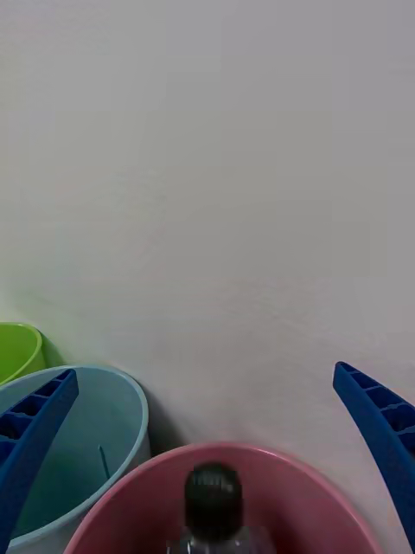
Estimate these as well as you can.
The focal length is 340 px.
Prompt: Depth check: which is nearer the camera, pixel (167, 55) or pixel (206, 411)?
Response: pixel (167, 55)

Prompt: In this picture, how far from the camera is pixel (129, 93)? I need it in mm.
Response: about 207 millimeters

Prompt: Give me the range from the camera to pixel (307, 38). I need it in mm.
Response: about 142 millimeters

